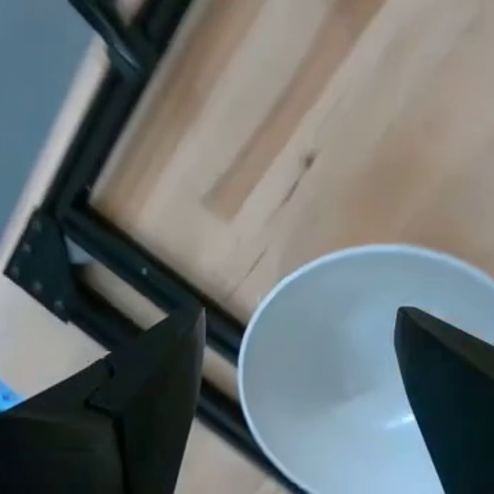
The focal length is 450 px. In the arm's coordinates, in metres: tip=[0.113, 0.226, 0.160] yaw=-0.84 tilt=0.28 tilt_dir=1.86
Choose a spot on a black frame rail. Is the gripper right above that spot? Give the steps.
Black frame rail: at (43, 272)
Spot straight below the gripper: (357, 218)
Offset right in the image ≈ -0.217 m
Offset up in the image ≈ -0.043 m
Image right, in the arm's axes = (cos(yaw), sin(yaw)) = (cos(-0.84), sin(-0.84)) = (0.667, -0.745)
Image up, in the arm's axes = (-sin(yaw), cos(yaw)) = (0.745, 0.667)
Move = offset right · image right + offset up · image up = -0.217 · (0.667, -0.745) + (-0.043) · (0.745, 0.667) = (-0.177, 0.133) m
Goal = tip + move = (0.113, 0.226) + (-0.177, 0.133) = (-0.064, 0.359) m
Distance to move = √((-0.177)² + 0.133²) = 0.221 m
Lined up (within 0.02 m)? 0.221 ≥ 0.02, so no
